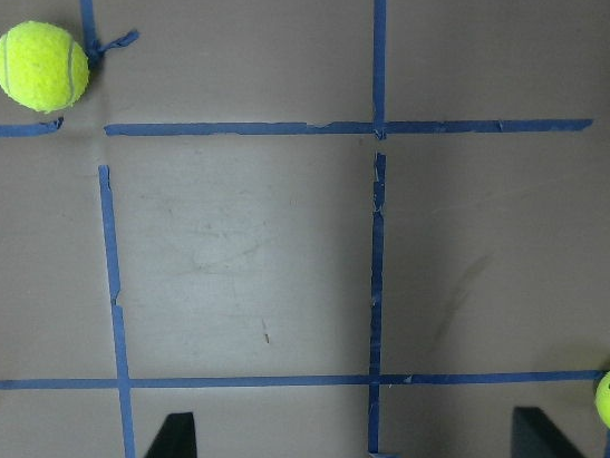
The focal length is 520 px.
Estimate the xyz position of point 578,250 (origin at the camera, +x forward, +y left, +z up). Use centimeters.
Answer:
(46.9, -25.0, -1.9)

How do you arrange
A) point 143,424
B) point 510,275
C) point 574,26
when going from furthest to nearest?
point 143,424 > point 510,275 > point 574,26

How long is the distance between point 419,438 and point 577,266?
0.225 meters

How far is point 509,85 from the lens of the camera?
436 millimetres

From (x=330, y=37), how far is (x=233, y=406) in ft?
1.155

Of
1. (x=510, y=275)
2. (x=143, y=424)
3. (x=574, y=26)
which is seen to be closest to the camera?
(x=574, y=26)

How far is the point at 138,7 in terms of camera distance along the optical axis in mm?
422

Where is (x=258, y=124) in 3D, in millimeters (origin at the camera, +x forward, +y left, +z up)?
(443, 40, 90)

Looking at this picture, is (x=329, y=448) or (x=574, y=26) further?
(x=329, y=448)

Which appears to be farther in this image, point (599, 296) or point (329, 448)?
point (329, 448)

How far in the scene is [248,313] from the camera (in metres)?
0.482

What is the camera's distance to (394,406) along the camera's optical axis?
0.503 meters

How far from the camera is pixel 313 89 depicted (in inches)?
17.20

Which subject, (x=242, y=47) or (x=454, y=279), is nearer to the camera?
(x=242, y=47)

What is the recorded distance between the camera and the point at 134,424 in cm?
50.7

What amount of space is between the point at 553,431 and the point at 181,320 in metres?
0.399

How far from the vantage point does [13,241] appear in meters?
0.465

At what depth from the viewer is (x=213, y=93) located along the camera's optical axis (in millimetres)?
438

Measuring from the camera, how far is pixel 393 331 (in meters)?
0.486

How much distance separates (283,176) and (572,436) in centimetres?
38.9

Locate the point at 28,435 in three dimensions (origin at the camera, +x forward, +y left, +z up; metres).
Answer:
(0.509, 0.274, -0.204)

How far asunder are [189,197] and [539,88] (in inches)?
12.43

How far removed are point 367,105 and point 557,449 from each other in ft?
1.173
